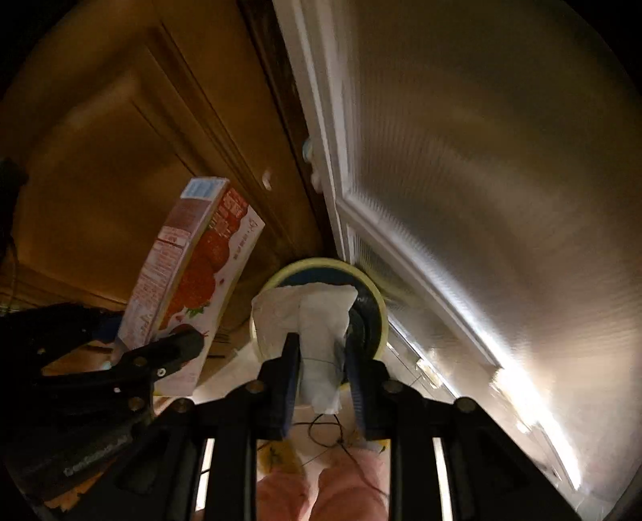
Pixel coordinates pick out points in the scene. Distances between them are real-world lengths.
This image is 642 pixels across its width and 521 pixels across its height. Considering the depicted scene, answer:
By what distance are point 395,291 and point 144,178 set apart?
0.342 meters

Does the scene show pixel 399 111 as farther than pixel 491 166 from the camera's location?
Yes

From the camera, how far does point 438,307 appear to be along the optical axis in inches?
8.41

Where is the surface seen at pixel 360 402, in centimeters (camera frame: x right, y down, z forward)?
(1.3, 4.2, 7.4)

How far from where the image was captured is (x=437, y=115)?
0.091 meters

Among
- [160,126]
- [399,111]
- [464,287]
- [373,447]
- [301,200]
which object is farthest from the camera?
[373,447]

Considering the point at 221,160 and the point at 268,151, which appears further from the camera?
the point at 268,151

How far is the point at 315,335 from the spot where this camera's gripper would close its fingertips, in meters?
0.012

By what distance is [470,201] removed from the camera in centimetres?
11.5

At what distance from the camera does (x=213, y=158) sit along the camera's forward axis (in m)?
0.190

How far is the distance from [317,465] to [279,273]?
531mm

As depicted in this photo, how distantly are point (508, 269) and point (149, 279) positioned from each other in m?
0.213

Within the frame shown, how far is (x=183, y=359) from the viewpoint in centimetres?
10.9

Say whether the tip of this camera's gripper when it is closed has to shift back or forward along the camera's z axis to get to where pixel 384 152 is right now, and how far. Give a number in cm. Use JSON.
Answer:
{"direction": "forward", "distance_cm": 2.1}

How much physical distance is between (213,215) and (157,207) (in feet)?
0.364

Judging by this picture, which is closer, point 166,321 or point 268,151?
point 166,321

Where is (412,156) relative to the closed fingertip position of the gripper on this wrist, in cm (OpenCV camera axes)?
(5.5, -10.9, 0.1)

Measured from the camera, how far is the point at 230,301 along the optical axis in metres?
0.413

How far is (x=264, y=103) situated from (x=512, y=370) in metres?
0.328

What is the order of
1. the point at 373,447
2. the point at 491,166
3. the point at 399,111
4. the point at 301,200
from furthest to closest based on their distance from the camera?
the point at 373,447
the point at 301,200
the point at 399,111
the point at 491,166

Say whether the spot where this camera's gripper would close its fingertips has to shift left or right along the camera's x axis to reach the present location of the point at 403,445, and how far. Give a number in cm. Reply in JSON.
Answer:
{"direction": "right", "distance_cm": 2.0}

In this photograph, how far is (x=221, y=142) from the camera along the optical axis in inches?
7.17

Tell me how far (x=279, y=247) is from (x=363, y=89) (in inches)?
11.83

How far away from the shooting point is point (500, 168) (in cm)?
8.2

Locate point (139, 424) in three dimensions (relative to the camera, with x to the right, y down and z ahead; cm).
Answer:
(-6.4, 5.2, 5.6)

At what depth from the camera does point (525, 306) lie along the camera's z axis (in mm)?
121

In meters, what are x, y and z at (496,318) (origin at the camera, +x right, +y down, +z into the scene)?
(0.142, 0.034, 0.160)
